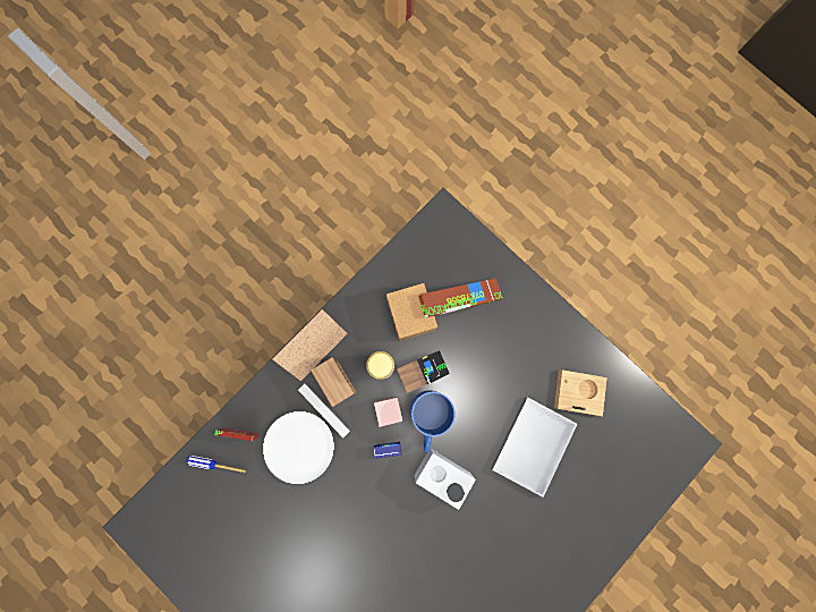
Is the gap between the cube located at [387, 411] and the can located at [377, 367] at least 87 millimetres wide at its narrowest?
no
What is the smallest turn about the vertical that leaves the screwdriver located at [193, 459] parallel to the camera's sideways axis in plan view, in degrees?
11
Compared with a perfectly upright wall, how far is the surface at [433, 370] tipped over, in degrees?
47
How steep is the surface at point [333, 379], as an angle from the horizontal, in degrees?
0
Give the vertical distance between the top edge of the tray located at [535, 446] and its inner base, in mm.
17
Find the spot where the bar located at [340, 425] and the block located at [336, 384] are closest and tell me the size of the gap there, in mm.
17
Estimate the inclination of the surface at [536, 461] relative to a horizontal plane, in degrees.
0
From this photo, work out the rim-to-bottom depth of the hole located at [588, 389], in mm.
14
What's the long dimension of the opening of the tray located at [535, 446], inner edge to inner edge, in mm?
160
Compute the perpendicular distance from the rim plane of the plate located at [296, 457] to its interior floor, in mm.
11
